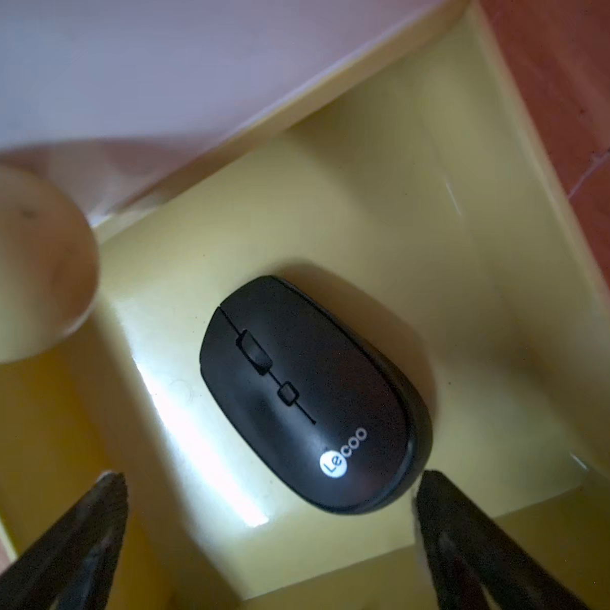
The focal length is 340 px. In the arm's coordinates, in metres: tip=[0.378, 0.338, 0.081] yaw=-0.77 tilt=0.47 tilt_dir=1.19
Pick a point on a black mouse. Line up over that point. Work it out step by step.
Black mouse: pixel (309, 396)
Where the gripper would land: (291, 447)
Offset right in the image ≈ 0.006 m
Offset up in the image ≈ 0.017 m
Image right, in the arm's axes = (cos(yaw), sin(yaw)) = (cos(-0.77), sin(-0.77)) = (0.718, -0.696)
Image up, in the arm's axes = (-sin(yaw), cos(yaw)) = (0.696, 0.718)
Move = offset right × image right + offset up × image up = 0.006 × (0.718, -0.696) + 0.017 × (0.696, 0.718) = (0.016, 0.008) m
Goal = tip + move = (0.378, 0.338) + (0.016, 0.008) = (0.394, 0.346) m
Length of the move = √(0.016² + 0.008²) = 0.018 m
Lined up to begin with (within 0.02 m)? 0.018 < 0.02, so yes
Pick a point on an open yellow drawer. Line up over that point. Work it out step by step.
Open yellow drawer: pixel (476, 233)
Where the gripper would land: (291, 447)
Offset right in the image ≈ 0.068 m
Offset up in the image ≈ 0.074 m
Image right, in the arm's axes = (cos(yaw), sin(yaw)) = (cos(-0.77), sin(-0.77)) = (0.718, -0.696)
Image up, in the arm's axes = (-sin(yaw), cos(yaw)) = (0.696, 0.718)
Move = offset right × image right + offset up × image up = 0.068 × (0.718, -0.696) + 0.074 × (0.696, 0.718) = (0.100, 0.006) m
Goal = tip + move = (0.378, 0.338) + (0.100, 0.006) = (0.478, 0.344) m
Length of the move = √(0.100² + 0.006²) = 0.100 m
Lined up to begin with (within 0.02 m)? 0.100 ≥ 0.02, so no
